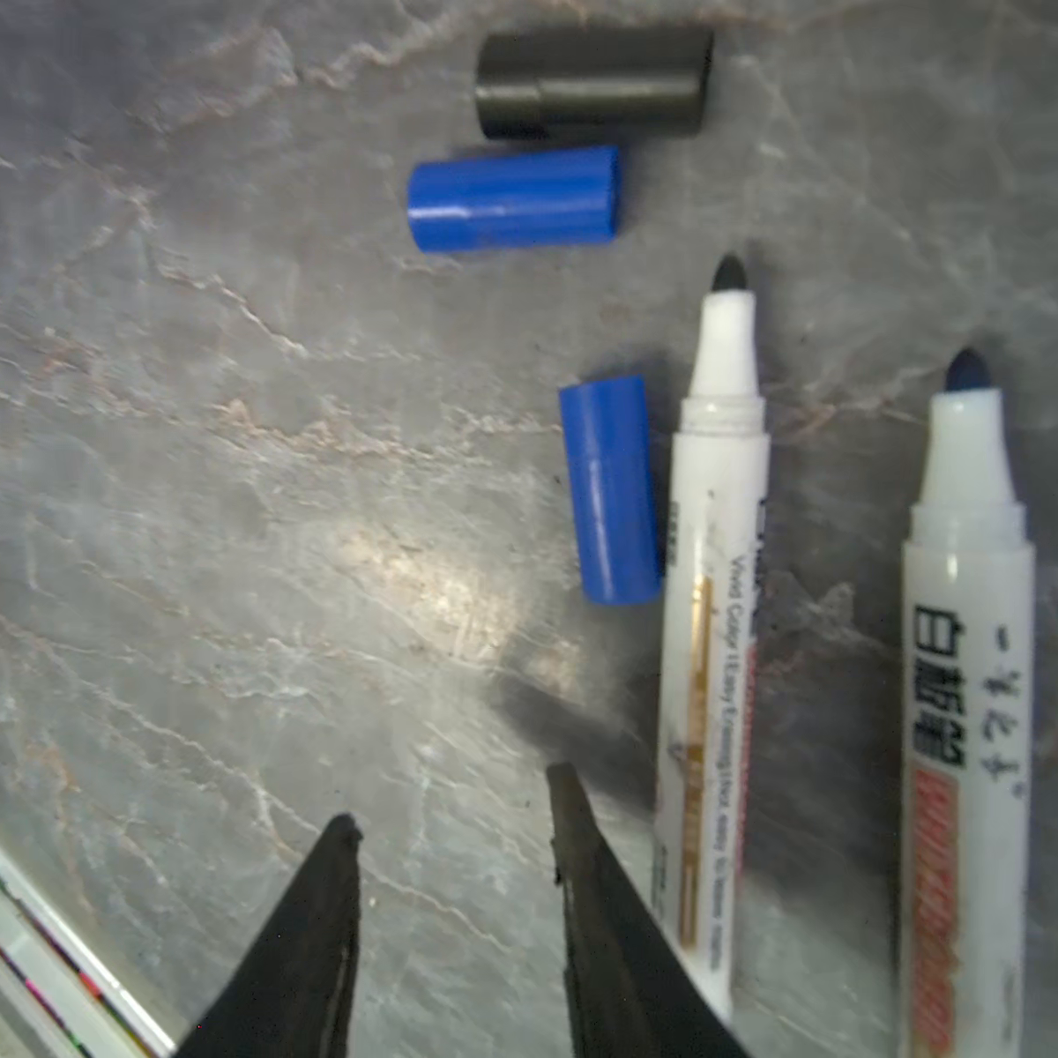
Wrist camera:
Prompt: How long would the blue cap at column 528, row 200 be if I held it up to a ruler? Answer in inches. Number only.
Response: 1.4

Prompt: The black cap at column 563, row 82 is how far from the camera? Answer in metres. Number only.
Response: 0.089

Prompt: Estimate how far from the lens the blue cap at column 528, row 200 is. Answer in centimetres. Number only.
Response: 9.3

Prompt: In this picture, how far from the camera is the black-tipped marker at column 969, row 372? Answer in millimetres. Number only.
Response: 81

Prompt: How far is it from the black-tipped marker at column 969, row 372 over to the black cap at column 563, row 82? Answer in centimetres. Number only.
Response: 6.9

